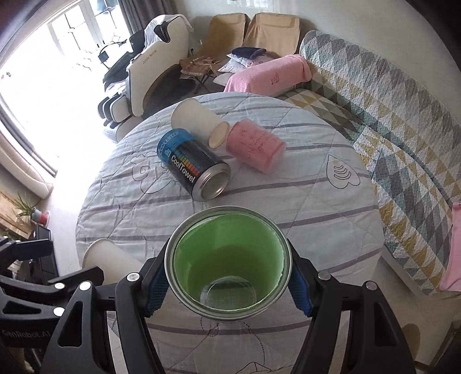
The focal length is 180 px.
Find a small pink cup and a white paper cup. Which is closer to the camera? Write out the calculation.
Small pink cup: pixel (252, 144), depth ≈ 22.6 cm
White paper cup: pixel (189, 116), depth ≈ 27.2 cm
Compare the depths: 22.6 < 27.2
Answer: small pink cup
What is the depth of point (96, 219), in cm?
26.5
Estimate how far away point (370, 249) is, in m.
0.182
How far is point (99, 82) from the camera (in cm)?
155.5
